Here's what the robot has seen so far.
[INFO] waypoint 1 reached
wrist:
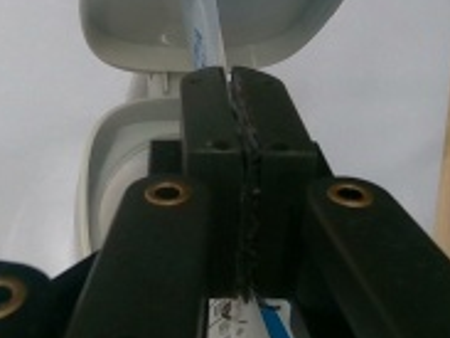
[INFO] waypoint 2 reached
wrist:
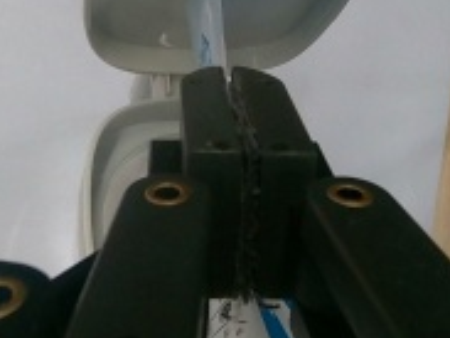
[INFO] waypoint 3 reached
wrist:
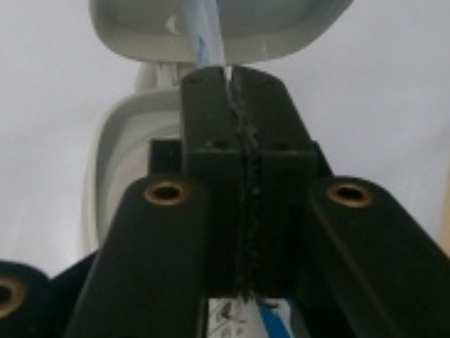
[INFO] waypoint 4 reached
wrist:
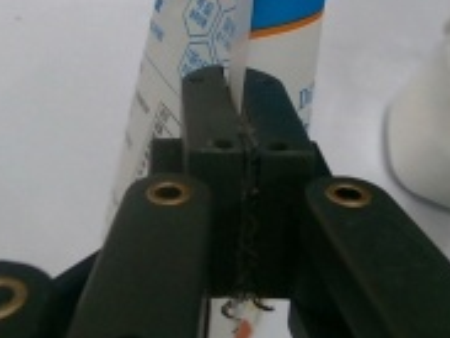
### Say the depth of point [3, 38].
272 mm

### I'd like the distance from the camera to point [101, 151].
258 mm

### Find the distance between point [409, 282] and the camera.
63 mm

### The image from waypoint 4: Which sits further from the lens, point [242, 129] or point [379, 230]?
point [242, 129]

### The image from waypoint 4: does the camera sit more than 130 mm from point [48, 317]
no

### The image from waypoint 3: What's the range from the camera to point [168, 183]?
81 mm

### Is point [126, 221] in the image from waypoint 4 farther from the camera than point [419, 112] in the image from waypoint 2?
no

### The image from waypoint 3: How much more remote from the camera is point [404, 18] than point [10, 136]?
91 mm

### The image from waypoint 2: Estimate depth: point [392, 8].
359 mm

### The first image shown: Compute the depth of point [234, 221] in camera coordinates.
92 mm

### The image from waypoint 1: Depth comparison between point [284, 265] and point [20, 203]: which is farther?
point [20, 203]

